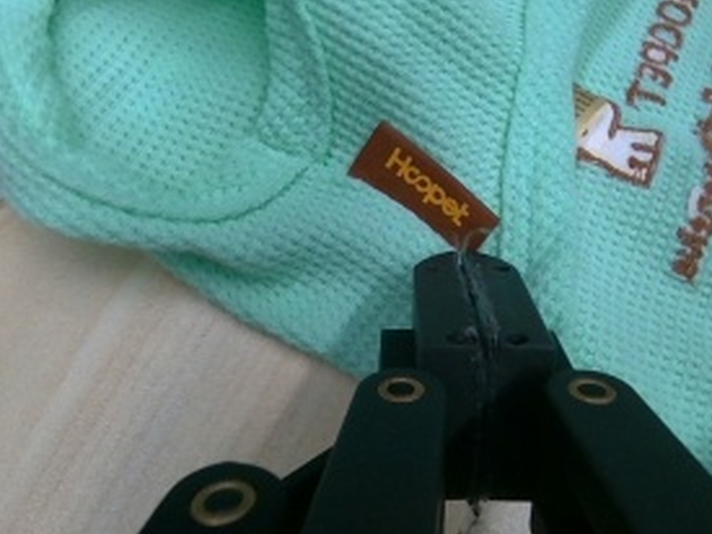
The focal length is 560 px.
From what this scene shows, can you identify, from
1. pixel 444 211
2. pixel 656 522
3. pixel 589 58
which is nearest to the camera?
pixel 656 522

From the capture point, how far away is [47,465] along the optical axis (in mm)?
108

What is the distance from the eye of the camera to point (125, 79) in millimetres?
122

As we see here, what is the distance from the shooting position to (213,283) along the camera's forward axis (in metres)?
0.116

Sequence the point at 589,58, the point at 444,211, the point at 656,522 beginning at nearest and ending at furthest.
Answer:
the point at 656,522, the point at 444,211, the point at 589,58

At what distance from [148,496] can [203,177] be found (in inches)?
2.30

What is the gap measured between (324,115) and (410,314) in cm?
3.9

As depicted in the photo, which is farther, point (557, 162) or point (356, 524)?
point (557, 162)

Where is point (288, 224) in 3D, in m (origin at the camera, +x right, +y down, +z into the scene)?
(-0.012, -0.008, 0.109)

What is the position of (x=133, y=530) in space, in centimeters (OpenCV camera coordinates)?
(-3.9, 4.7, 10.4)

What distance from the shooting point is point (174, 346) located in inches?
4.50

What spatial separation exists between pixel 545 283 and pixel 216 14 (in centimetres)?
9.2

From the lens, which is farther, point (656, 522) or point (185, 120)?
point (185, 120)

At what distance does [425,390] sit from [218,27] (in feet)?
0.316

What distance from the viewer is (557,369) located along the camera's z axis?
0.243 feet

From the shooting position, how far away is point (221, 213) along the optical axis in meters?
0.109

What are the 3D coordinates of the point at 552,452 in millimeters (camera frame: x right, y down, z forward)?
(25, 23, 68)

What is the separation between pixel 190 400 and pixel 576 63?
106mm

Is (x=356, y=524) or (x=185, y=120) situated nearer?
(x=356, y=524)

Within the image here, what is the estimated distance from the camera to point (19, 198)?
0.111 metres

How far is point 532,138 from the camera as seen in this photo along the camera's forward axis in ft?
0.334

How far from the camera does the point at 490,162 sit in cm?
10.7

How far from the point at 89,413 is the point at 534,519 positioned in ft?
0.270
